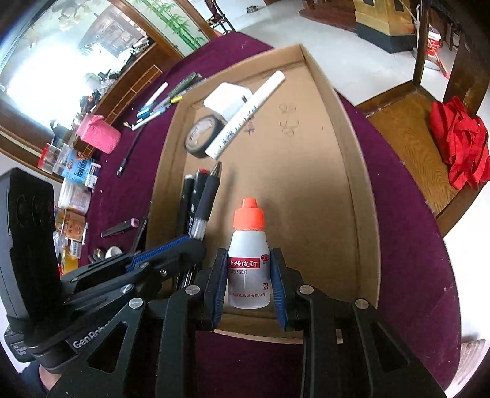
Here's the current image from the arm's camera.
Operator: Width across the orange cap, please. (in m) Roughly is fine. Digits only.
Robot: 0.02
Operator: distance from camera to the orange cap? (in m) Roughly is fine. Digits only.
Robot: 0.12
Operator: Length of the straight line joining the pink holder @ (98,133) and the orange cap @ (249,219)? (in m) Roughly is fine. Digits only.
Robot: 0.53
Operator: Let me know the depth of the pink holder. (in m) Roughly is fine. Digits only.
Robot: 0.37
